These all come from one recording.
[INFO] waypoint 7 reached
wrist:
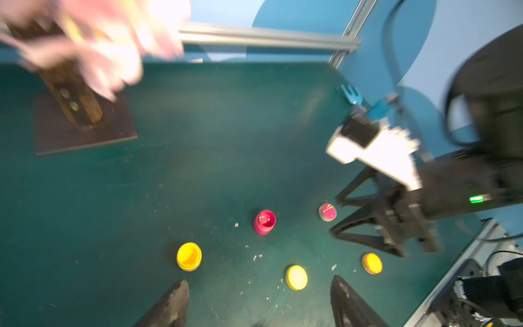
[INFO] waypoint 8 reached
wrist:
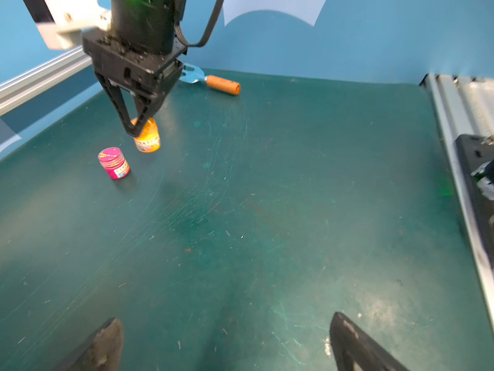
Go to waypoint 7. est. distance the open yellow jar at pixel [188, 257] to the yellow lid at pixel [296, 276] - 17 cm
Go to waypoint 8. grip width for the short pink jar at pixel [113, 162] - 3 cm
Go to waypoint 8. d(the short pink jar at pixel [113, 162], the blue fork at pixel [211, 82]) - 28 cm
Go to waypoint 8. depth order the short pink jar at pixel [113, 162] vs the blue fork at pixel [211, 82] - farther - the blue fork
